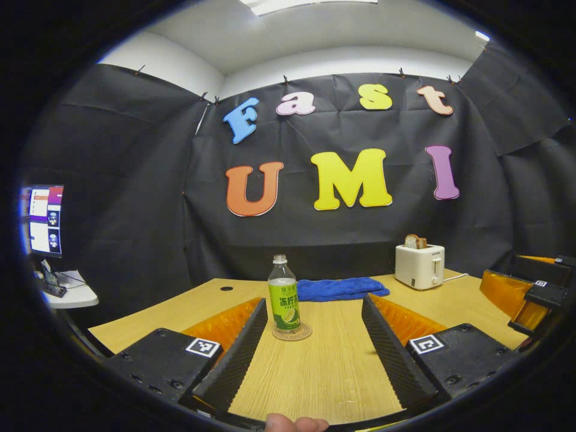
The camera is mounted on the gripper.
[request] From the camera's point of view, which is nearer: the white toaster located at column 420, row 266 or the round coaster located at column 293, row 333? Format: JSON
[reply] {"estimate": "round coaster"}
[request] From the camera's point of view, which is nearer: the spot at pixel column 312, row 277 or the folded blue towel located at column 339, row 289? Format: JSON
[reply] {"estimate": "folded blue towel located at column 339, row 289"}
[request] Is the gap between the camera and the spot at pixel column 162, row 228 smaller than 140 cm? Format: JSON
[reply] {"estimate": true}
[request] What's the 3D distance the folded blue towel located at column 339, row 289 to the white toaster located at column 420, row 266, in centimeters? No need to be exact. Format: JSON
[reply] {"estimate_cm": 27}
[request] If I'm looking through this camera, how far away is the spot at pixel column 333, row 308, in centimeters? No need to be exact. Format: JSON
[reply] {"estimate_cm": 47}
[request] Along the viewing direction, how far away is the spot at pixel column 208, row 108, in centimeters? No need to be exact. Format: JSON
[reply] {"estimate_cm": 115}
